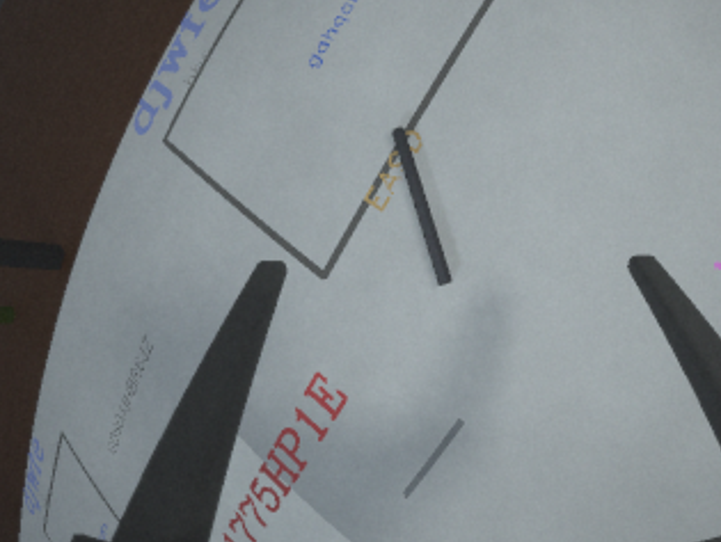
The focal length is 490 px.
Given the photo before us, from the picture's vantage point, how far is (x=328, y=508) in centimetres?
20.2

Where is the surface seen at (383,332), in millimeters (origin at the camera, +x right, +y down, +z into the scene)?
(9, 24, 191)

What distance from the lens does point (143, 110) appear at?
275 mm

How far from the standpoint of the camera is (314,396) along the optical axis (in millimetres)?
206

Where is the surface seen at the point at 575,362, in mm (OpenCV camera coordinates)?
(72, 32, 156)

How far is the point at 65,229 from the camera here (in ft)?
6.236

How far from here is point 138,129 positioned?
10.86 inches

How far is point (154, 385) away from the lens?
259 millimetres

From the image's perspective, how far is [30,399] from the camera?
208.9 centimetres

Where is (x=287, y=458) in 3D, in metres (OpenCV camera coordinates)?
(-0.034, 0.085, 0.213)

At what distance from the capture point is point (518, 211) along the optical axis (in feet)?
0.547

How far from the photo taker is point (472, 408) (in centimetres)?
17.3
